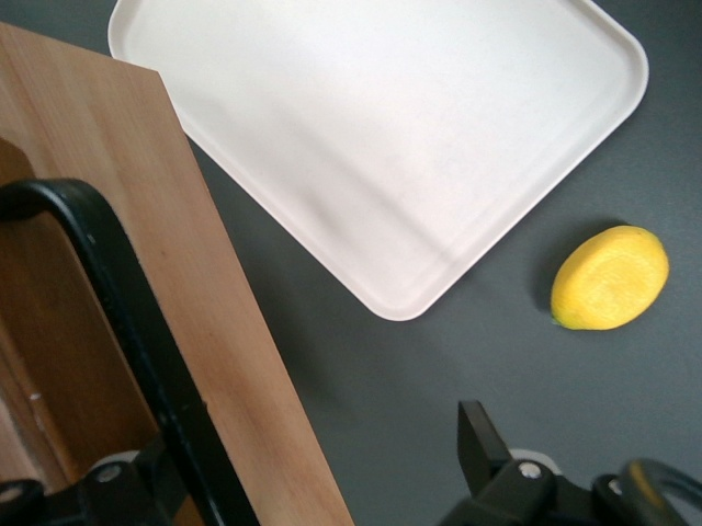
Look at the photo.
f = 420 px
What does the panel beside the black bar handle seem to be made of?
Wood.
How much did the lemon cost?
Can't tell from the photo.
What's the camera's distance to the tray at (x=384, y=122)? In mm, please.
338 millimetres
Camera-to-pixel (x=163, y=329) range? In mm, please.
113 millimetres
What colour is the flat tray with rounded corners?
The tray is white.
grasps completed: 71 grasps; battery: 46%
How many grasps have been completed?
71 grasps.
